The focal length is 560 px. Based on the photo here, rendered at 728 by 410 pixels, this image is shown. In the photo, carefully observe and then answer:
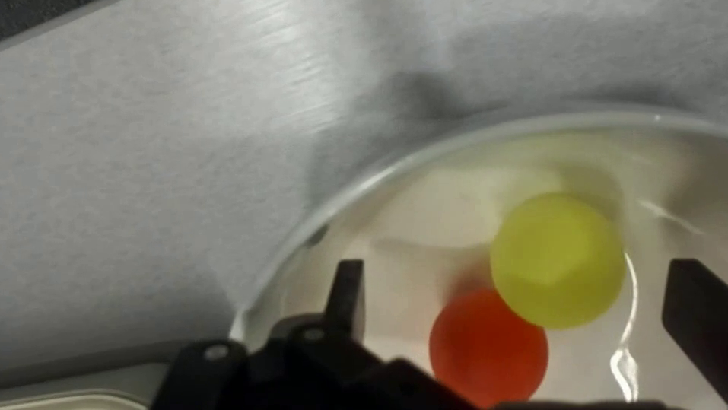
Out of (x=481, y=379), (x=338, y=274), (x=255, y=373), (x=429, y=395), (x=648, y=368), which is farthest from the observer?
(x=648, y=368)

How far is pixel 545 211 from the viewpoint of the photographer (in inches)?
6.98

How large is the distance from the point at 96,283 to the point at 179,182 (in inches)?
2.54

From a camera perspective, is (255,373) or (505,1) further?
(505,1)

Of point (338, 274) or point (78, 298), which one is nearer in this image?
point (338, 274)

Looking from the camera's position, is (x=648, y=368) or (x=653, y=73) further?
(x=648, y=368)

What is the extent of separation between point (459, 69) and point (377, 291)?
8.5 cm

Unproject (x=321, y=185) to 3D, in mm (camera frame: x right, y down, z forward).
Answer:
(-16, -7, 208)

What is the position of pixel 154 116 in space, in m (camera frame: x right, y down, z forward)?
(-0.074, -0.032, 0.205)

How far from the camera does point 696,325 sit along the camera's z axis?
0.136 m

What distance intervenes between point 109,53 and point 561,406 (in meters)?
0.181

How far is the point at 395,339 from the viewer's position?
21.5 cm

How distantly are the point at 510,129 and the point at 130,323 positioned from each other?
199 mm

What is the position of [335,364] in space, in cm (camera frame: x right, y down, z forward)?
(-0.5, 3.0, 10.6)

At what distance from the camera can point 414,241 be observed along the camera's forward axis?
198 mm

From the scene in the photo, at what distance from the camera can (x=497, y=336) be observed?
0.174 m

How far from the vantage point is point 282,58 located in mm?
190

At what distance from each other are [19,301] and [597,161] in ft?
0.795

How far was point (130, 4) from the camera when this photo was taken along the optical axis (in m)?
0.189

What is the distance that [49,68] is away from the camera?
0.665ft

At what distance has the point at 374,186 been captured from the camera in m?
0.128

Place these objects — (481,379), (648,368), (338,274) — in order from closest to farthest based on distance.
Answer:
(338,274) < (481,379) < (648,368)

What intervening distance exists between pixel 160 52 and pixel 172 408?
0.136m
